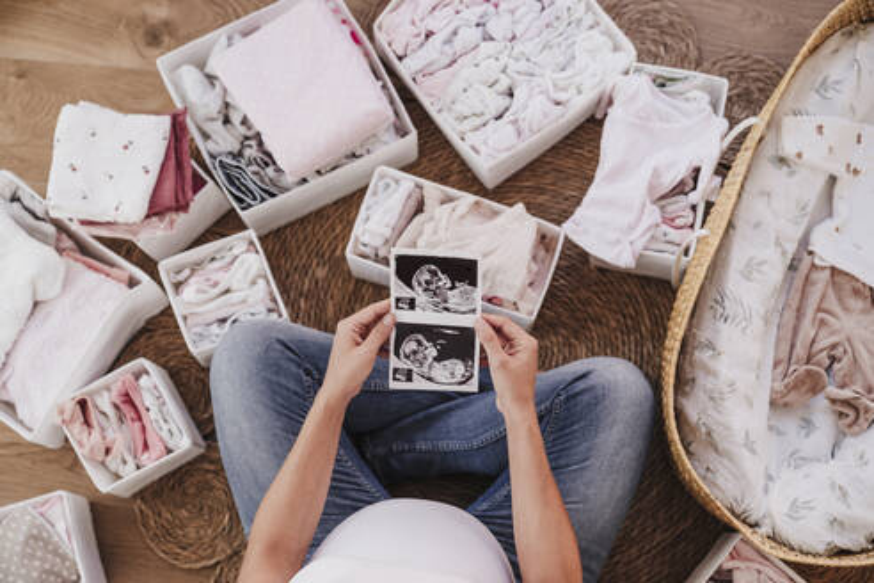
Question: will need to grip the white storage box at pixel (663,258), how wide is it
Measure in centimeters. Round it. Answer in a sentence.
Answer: The breadth of the white storage box at pixel (663,258) is about 17 cm.

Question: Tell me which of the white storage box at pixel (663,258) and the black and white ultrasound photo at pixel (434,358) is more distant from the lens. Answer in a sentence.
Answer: Of the two, the white storage box at pixel (663,258) and the black and white ultrasound photo at pixel (434,358), the farther is the white storage box.

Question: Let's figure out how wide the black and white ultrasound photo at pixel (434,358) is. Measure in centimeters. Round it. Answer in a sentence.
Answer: The span of the black and white ultrasound photo at pixel (434,358) from edge to edge is 10 cm.

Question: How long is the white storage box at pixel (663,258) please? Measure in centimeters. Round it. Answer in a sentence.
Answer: The length of the white storage box at pixel (663,258) is about 28 cm.

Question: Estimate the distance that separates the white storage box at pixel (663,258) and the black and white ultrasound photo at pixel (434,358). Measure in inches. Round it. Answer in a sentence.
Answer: The black and white ultrasound photo at pixel (434,358) lies at a distance from the white storage box at pixel (663,258) of about 15 in.

